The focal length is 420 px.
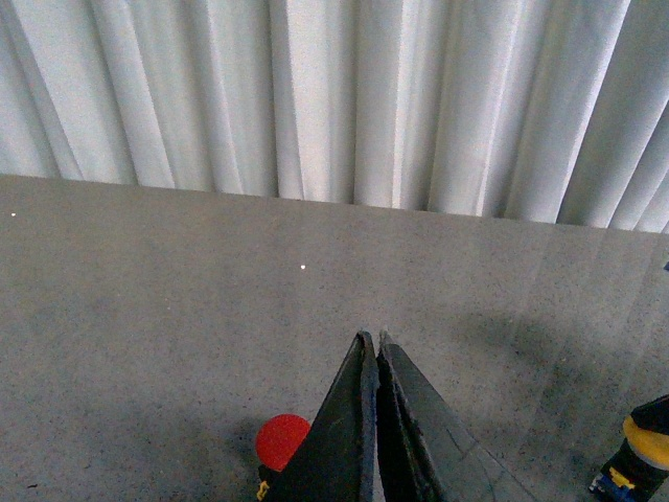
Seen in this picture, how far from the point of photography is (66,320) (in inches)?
18.64

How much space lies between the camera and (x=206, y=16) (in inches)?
22.66

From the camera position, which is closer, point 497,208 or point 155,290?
point 155,290

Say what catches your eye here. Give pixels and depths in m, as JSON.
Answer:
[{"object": "red button", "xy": [283, 438], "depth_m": 0.262}, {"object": "yellow button", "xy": [649, 440], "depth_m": 0.268}]

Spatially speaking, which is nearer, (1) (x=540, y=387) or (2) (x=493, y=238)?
(1) (x=540, y=387)

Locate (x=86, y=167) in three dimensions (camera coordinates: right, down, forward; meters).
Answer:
(-0.465, -0.167, 0.775)

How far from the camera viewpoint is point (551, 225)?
68.9 cm

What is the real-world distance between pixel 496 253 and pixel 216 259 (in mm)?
401

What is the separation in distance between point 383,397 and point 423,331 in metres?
0.395

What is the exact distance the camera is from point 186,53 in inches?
25.21

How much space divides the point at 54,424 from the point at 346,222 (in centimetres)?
46.9

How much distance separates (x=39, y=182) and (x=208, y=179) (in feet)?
1.201

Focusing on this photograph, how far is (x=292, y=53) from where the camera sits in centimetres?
58.1

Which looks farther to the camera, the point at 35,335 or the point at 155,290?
the point at 155,290

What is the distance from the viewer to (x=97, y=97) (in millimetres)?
707

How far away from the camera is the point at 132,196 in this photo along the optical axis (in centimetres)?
77.4

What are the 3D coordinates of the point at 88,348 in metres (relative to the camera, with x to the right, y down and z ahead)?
(-0.258, 0.096, 0.434)

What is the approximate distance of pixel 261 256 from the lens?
0.596m
